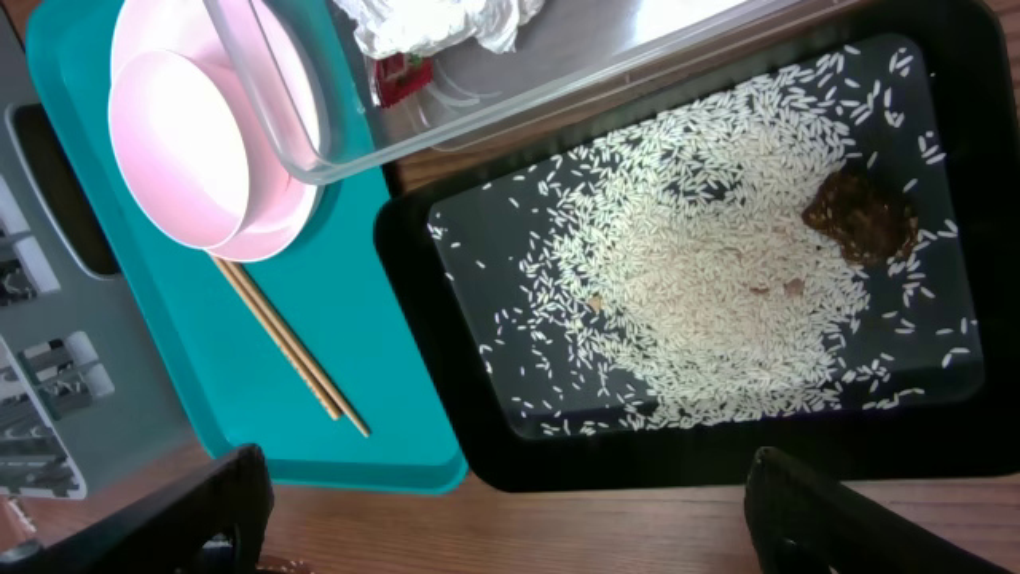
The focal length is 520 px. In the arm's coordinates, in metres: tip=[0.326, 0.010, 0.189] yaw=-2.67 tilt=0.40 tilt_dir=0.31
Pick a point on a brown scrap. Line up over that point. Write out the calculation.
Brown scrap: at (863, 216)
Spot straight below the gripper: (656, 228)
Offset right in the picture ≈ 0.082 m
Offset up in the picture ≈ 0.019 m
Picture right, in the arm's axes = (cos(yaw), sin(yaw)) = (cos(-2.67), sin(-2.67)) = (-0.891, -0.454)
Picture up, in the arm's axes = (-sin(yaw), cos(yaw)) = (0.454, -0.891)
Move = offset right × picture right + offset up × picture up = 0.082 × (-0.891, -0.454) + 0.019 × (0.454, -0.891) = (-0.064, -0.054) m
Goal = tip + move = (0.326, 0.010) + (-0.064, -0.054) = (0.262, -0.044) m
Length of the move = √((-0.064)² + (-0.054)²) = 0.084 m
Already lined up (within 0.02 m)? 0.084 ≥ 0.02, so no
